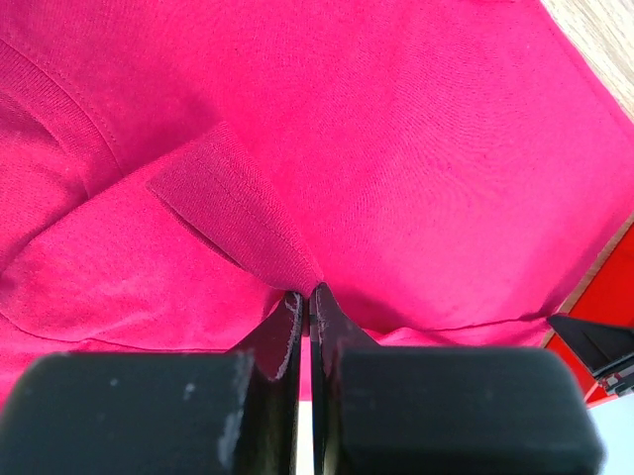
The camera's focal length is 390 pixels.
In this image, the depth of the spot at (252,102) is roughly 18.5 cm.
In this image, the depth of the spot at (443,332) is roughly 38.5 cm.
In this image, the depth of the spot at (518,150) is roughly 30.7 cm.
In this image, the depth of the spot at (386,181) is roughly 25.2 cm.
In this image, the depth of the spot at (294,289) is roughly 15.1 cm.
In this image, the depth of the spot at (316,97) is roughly 20.0 cm.
